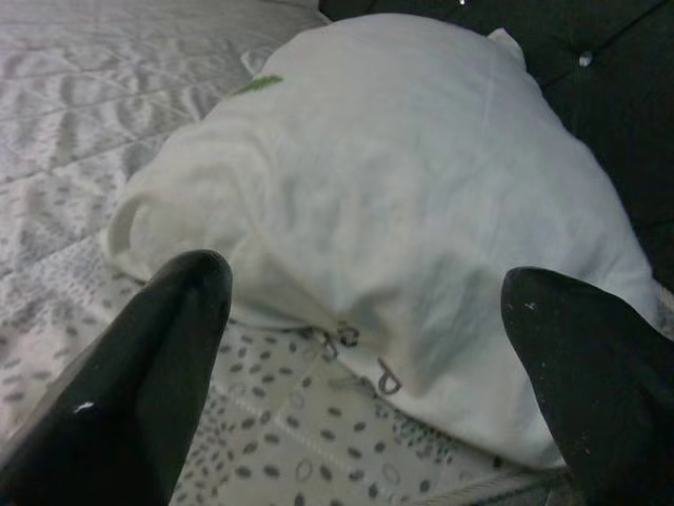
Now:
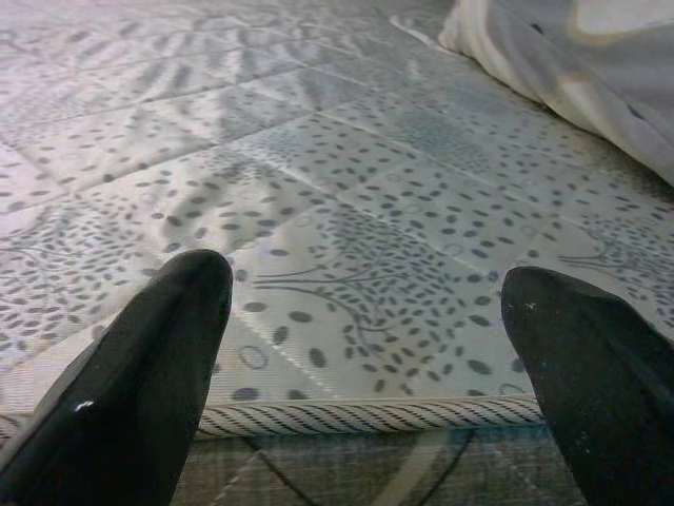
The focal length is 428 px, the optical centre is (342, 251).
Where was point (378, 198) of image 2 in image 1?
hidden
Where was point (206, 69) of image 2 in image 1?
[15, 147]
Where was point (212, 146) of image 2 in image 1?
[7, 275]
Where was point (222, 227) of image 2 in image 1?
[4, 397]
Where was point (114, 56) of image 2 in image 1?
out of view
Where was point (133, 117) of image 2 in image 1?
out of view
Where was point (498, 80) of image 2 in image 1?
hidden
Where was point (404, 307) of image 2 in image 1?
hidden
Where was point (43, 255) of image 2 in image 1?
out of view
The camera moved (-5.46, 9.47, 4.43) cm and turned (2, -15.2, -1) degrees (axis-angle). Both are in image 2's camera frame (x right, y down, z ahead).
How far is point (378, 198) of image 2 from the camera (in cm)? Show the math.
Same point in image 1: hidden, so can't triangulate
Depth ≈ 25.2 cm
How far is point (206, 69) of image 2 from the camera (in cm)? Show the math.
Same point in image 1: (15, 147)
Lens distortion: small
Without the rotation = (15, 147) rotated by (-2, 15.2, 1) degrees = (170, 172)
Disparity in y = 172 − 69 = 103 px
Pixels from centre = 172 − 251 = -79 px
Depth = (focal length × move down − pixels from centre × move ahead) / disparity = (428 × 9.47 − (-79) × 4.43) / 103 = (4053.16 − (-349.97)) / 103 = 4403.13 / 103 = 42.7 cm
